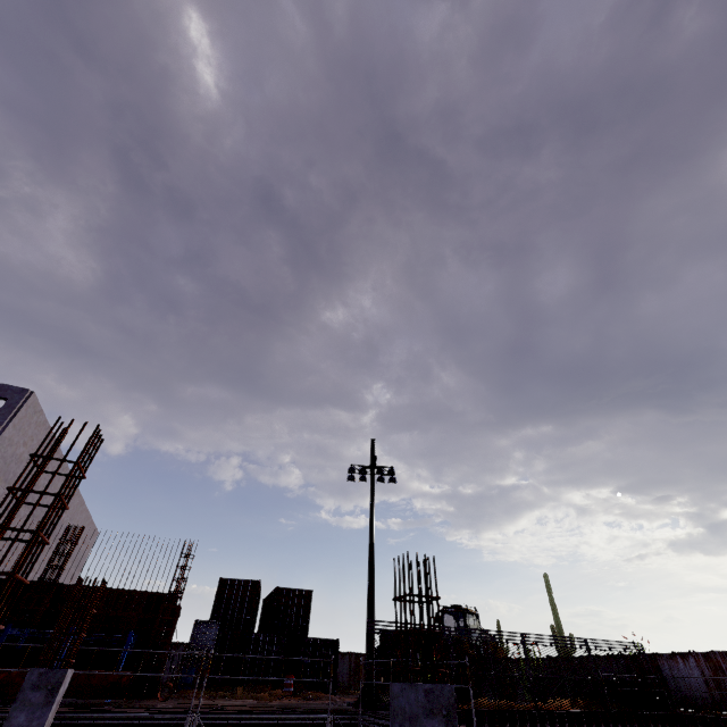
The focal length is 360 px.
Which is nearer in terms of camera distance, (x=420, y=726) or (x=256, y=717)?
(x=420, y=726)

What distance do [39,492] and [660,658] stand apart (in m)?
29.4

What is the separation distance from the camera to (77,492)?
2950 centimetres

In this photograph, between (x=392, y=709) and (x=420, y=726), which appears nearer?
(x=420, y=726)

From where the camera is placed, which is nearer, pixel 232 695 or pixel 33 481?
pixel 33 481

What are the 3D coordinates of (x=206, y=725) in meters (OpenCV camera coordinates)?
(-4.78, 11.00, 11.05)

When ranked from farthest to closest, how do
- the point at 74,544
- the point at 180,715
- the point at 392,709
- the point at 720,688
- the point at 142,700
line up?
the point at 720,688 → the point at 74,544 → the point at 142,700 → the point at 180,715 → the point at 392,709

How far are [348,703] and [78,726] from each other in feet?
28.9

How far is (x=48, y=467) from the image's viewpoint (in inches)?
915

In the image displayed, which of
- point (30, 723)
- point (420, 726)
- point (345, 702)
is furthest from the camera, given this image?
point (345, 702)

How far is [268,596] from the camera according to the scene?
25.7 m

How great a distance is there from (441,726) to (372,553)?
13.8m

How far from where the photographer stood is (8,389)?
61.3ft

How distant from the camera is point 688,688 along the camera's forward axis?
60.8ft

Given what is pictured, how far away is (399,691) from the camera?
180 inches

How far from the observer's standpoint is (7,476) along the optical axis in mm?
19062

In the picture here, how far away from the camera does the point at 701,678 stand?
18.2 meters

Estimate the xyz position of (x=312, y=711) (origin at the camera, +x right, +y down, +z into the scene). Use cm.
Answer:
(-156, 1075, 1122)

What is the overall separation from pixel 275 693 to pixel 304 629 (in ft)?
19.6

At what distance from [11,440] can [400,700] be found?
75.7ft

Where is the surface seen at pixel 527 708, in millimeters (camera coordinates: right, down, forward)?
(7169, 15056, 15875)

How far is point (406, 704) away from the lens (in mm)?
4375

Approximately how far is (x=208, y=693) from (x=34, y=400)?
16.8 metres
